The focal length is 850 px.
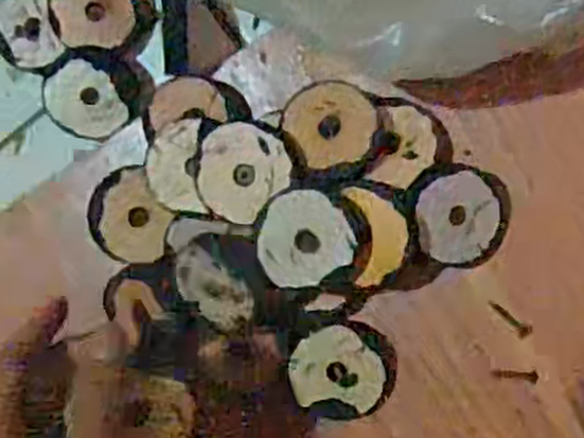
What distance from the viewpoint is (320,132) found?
1.366ft

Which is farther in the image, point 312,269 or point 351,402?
point 351,402

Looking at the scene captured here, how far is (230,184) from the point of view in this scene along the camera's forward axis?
0.412 m

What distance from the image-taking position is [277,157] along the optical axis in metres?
0.402

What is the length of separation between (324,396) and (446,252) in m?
0.098

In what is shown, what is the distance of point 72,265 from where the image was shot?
471 mm

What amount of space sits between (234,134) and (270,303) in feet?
0.297

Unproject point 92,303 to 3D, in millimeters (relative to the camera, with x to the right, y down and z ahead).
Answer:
(-106, 45, 461)

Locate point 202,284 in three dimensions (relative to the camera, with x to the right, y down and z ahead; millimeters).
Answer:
(-43, 32, 412)

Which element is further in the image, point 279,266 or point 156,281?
point 156,281

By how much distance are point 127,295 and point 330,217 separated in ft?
0.413

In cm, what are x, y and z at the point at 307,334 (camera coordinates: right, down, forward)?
(0.8, 5.9, 43.9)

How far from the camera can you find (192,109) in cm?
44.1

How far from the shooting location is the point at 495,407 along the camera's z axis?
432 millimetres

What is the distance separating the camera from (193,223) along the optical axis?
42.3cm

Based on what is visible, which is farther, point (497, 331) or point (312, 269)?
point (497, 331)

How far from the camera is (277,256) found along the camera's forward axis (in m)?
0.397

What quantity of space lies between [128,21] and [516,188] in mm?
230

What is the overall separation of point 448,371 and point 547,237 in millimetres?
87

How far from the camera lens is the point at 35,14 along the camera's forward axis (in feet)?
1.566

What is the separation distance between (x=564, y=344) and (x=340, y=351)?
0.114 m
